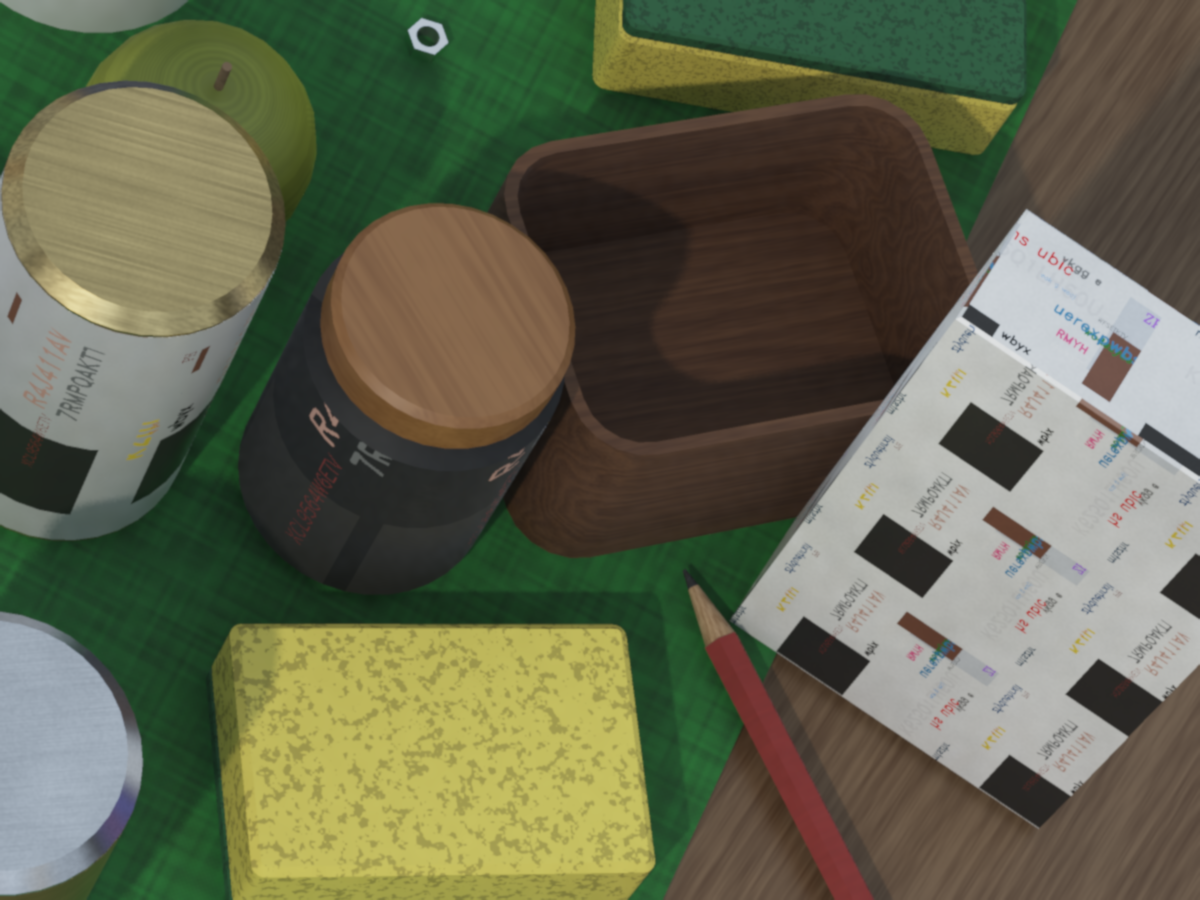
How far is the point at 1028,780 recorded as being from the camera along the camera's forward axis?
1.264 m

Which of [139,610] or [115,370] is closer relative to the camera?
[115,370]

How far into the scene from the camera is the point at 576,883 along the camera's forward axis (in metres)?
1.213

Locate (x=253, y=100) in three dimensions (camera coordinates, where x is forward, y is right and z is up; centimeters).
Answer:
(124.3, -8.6, 8.7)

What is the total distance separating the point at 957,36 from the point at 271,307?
0.658 ft

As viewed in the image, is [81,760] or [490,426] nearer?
[81,760]

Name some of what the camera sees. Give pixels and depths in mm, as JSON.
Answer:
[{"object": "sponge", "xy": [428, 763], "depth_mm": 1205}, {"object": "bin", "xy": [726, 311], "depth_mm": 1316}]

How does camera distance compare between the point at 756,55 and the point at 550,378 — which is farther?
the point at 756,55

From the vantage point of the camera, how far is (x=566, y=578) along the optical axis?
1.273 m

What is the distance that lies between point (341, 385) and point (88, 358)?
0.065 meters

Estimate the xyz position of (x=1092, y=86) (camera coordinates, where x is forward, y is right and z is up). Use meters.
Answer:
(1.387, 0.136, 0.100)

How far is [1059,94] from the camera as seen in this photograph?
1383mm

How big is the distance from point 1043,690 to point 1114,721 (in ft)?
0.063

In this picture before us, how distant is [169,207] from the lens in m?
1.146

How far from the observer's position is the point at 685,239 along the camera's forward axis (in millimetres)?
1323

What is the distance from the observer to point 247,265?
1145mm

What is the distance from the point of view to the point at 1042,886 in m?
1.276

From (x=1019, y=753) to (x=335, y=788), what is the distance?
17.9 cm
